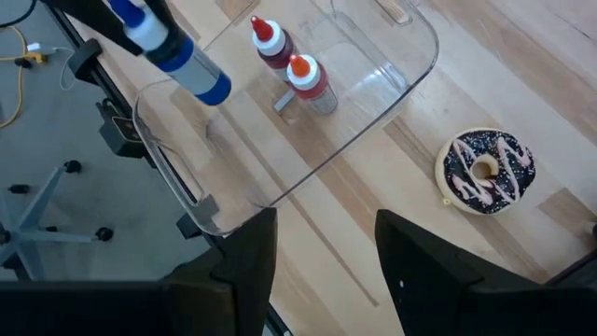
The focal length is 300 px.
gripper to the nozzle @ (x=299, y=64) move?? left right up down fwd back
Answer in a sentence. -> The three-part move needed to put the fingertips on the nozzle @ (x=299, y=64) is 1.0 centimeters to the left, 4.8 centimeters up and 17.0 centimeters forward.
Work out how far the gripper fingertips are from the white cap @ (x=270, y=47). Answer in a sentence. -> Right now, the white cap @ (x=270, y=47) is 21.0 centimeters from the gripper tips.
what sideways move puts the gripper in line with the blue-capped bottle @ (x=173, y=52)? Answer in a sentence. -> Relative to the jaws, the side-to-side position of the blue-capped bottle @ (x=173, y=52) is 10.2 centimeters to the left.
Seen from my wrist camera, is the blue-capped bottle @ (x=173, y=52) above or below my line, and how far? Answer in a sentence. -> In the end effector's frame, the blue-capped bottle @ (x=173, y=52)'s up/down displacement from the approach line is 5.8 centimeters up.
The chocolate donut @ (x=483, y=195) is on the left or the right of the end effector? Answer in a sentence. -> To grasp the chocolate donut @ (x=483, y=195), the jaws have to slide right.
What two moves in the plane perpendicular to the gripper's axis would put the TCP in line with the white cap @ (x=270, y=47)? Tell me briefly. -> You'd move 3.6 centimeters to the left and 6.3 centimeters up.
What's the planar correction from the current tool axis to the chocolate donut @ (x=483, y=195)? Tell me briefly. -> Move 16.1 centimeters to the right and 6.5 centimeters down.
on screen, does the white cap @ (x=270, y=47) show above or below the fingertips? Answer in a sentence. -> The white cap @ (x=270, y=47) appears above the fingertips in the image.
